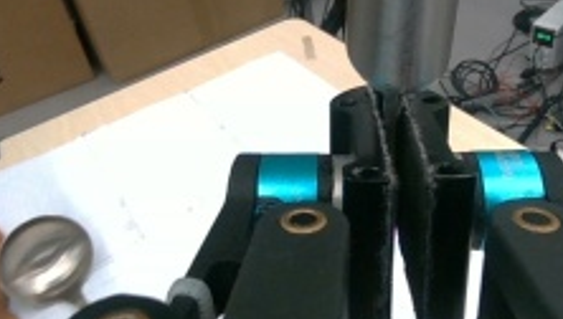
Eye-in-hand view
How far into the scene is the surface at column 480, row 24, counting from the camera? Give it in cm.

It's about 201.7 cm away.

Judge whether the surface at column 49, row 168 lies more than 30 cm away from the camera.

Yep

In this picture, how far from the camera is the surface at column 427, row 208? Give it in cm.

The surface at column 427, row 208 sits about 7.9 cm away.

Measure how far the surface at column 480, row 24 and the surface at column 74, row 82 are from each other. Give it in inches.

Around 60.5 in.

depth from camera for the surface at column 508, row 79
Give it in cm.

It's about 170.4 cm away.

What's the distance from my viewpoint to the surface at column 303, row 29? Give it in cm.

The depth is 79.9 cm.

